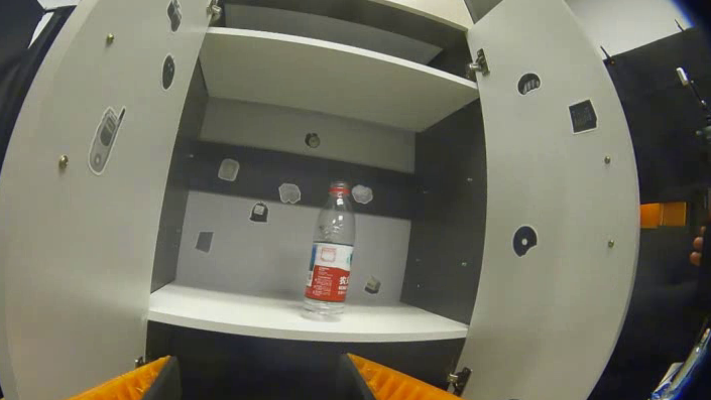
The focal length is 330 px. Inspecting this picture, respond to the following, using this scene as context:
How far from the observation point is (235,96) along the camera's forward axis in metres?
0.603

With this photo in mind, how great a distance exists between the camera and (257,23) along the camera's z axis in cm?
56.7

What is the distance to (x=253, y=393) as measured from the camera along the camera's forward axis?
47.2cm

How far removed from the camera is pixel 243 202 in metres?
0.608

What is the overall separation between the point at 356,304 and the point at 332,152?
359 mm

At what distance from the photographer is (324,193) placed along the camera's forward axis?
2.183 ft

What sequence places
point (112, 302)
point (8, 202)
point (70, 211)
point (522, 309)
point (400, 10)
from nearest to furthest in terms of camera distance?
point (8, 202) < point (70, 211) < point (112, 302) < point (522, 309) < point (400, 10)

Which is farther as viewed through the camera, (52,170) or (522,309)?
(522,309)

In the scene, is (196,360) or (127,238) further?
(196,360)

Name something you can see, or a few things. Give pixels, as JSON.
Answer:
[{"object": "clear water bottle", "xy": [330, 252]}]

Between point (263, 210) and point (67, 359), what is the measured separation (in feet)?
1.678

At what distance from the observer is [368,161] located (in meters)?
0.706

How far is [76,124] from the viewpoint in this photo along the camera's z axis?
0.125m

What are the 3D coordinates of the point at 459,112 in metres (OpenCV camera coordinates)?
(0.216, -0.192, 0.602)

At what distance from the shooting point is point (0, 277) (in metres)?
0.072

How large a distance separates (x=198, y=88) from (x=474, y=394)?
2.371ft

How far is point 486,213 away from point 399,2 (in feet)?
1.464

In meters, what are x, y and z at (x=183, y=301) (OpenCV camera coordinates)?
(-0.238, 0.169, 0.390)
